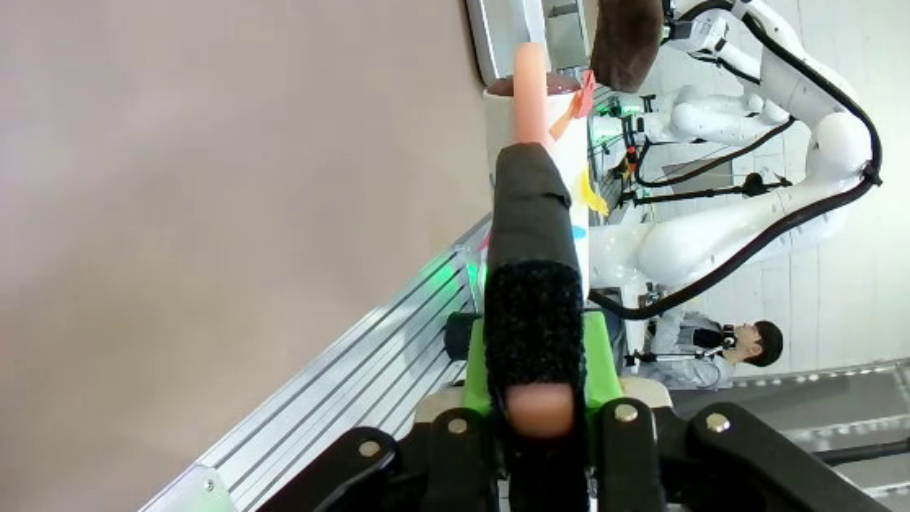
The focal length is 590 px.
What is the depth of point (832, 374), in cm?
418.4
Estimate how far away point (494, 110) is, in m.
0.806
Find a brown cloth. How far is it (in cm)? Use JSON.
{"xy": [628, 35], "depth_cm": 80.6}
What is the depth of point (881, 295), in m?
3.948
